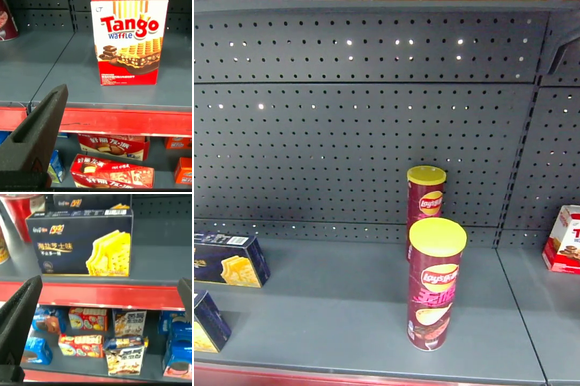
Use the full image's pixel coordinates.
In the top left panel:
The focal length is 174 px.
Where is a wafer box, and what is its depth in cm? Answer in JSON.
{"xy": [129, 43], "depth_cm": 24.2}
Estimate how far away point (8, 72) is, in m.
0.32
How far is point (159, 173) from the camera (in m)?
0.56
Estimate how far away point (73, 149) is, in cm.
62.9
